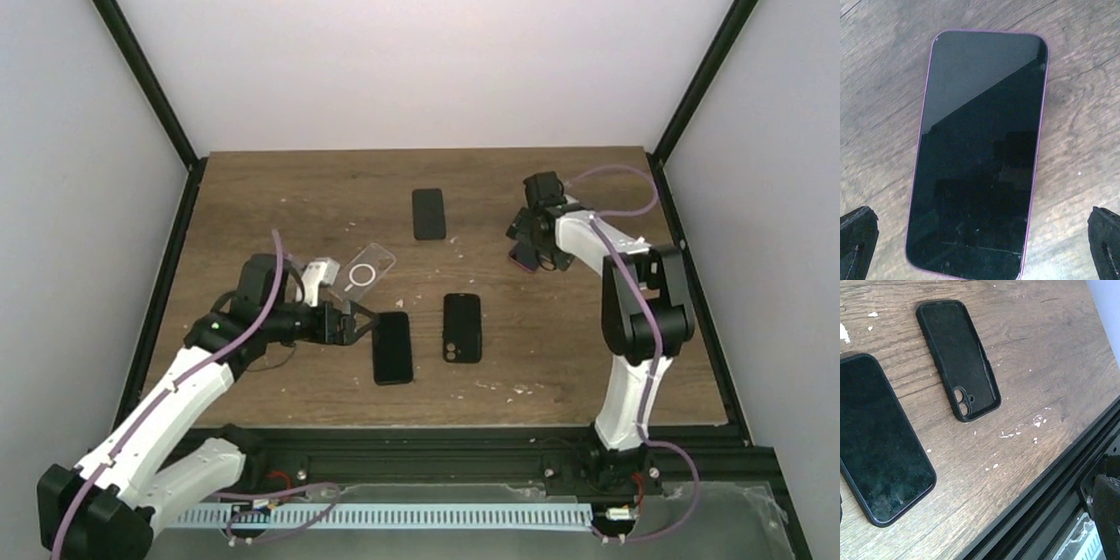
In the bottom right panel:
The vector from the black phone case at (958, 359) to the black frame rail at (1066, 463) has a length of 256 millimeters.
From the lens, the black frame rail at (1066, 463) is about 443 millimeters away.
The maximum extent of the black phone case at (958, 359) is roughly 152 millimeters.
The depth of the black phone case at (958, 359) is 338 millimeters.
